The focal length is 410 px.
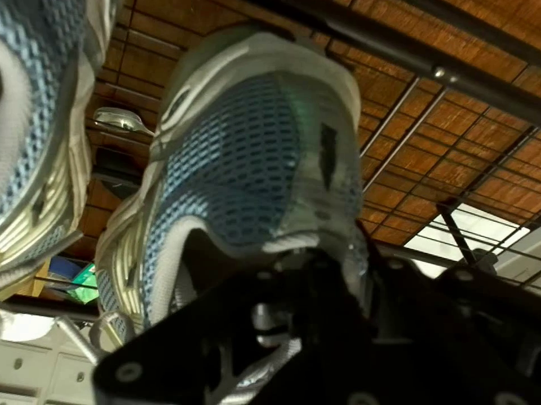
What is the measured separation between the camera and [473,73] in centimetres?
20.7

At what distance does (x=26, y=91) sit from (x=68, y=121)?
1.01 inches

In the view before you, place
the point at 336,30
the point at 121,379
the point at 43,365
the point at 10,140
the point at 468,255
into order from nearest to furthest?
the point at 121,379 < the point at 10,140 < the point at 336,30 < the point at 468,255 < the point at 43,365

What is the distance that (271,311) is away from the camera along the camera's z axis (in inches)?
4.67

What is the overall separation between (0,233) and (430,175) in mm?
675

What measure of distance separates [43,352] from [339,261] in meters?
2.009

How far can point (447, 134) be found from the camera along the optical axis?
2.092ft

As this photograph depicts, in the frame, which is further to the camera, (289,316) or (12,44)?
(289,316)

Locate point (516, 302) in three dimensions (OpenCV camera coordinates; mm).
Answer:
(64, 26, 110)

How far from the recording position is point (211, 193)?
139 millimetres

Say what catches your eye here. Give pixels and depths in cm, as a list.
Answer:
- matching shoe (51, 67): 10.6 cm

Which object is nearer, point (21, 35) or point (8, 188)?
point (21, 35)

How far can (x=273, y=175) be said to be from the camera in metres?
0.135

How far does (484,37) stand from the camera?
37.9 centimetres

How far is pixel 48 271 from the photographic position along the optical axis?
724 millimetres

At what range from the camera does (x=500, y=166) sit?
26.82 inches

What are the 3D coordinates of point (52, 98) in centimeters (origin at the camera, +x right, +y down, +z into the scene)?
(-5.9, -2.8, 11.1)
